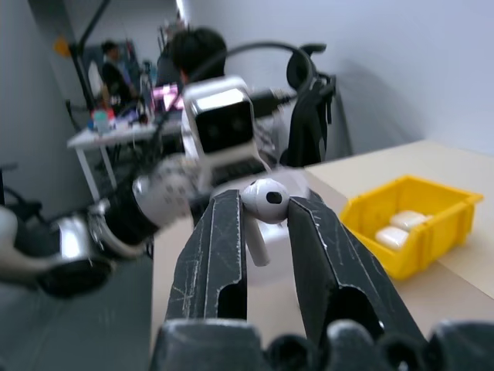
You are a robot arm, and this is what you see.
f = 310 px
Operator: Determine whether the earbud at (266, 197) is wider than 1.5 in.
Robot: No.
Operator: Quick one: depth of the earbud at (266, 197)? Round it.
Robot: 4 in.
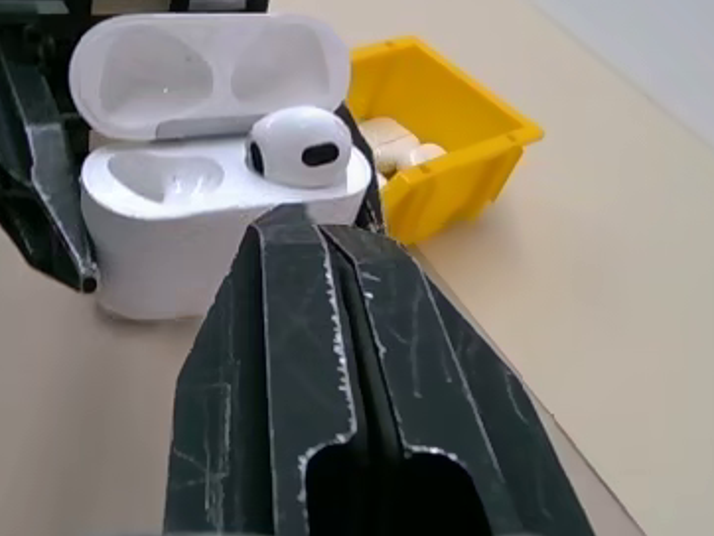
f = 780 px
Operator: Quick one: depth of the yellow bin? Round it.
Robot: 22 in.
